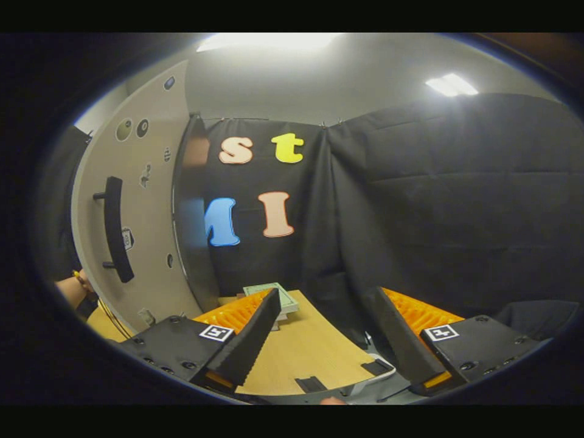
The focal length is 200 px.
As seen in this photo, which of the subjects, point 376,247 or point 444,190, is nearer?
point 444,190

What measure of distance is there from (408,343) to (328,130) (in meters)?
1.22

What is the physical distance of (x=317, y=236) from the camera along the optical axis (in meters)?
1.11

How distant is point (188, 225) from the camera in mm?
495

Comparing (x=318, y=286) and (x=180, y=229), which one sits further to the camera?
(x=318, y=286)

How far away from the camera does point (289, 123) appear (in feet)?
3.53

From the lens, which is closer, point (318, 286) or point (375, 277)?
point (375, 277)

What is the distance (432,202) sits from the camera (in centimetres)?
58.9

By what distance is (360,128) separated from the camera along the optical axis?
0.86 metres

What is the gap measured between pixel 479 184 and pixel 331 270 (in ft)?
3.06

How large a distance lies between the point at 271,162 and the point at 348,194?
45.2cm

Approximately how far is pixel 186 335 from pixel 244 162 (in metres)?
1.02

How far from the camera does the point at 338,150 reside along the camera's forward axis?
1.01 meters

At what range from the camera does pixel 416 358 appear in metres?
0.06

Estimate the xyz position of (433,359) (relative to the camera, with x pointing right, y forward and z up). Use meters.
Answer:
(0.055, 0.045, -0.064)

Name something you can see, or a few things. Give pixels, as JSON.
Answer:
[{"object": "door handle", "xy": [115, 228]}, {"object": "table", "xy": [302, 359]}]

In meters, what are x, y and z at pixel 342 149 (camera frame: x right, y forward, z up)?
(0.252, 0.984, 0.426)

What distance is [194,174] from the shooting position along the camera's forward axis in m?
0.52
